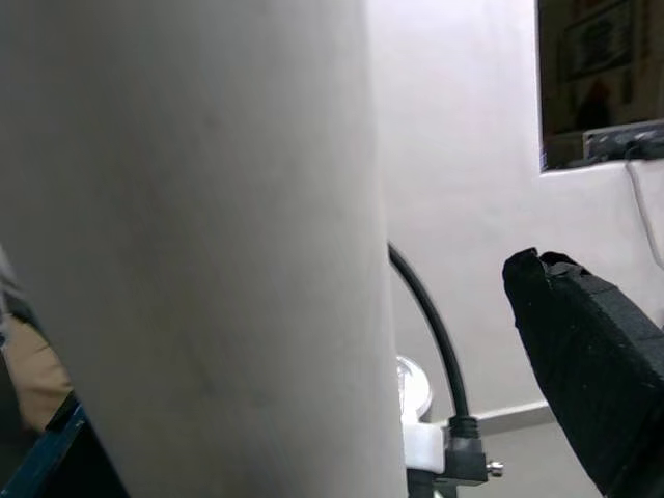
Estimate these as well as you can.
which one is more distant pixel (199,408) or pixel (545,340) pixel (545,340)
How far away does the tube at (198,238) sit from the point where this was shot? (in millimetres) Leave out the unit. 47
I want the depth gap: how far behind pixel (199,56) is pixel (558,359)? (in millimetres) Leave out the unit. 37
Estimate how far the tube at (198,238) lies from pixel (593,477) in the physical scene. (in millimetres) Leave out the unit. 73
